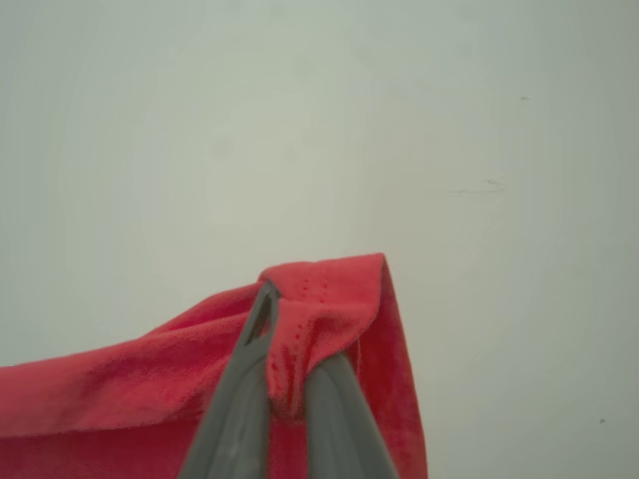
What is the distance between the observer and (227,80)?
0.489 metres

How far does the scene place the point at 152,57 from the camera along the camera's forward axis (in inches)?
19.45

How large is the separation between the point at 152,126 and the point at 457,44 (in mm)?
415

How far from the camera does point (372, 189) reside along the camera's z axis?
505mm

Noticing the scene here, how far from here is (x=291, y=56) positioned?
487 mm

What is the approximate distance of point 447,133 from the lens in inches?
19.01

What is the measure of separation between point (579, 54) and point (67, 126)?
0.678 m

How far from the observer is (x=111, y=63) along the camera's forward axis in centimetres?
49.7

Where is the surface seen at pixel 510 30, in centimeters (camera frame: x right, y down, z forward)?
(24.1, -26.4, 47.7)

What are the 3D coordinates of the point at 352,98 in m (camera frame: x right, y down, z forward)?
(0.042, -0.184, 0.491)

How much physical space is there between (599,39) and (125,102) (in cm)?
61.4

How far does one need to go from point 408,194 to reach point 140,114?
14.88 inches

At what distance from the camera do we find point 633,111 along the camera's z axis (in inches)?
17.58

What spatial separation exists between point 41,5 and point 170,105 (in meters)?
0.264

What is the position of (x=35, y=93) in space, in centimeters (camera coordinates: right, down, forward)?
(-40.4, -20.8, 50.2)

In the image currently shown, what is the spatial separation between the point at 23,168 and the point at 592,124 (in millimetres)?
761

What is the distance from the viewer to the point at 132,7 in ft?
1.661

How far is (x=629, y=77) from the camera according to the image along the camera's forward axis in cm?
45.0
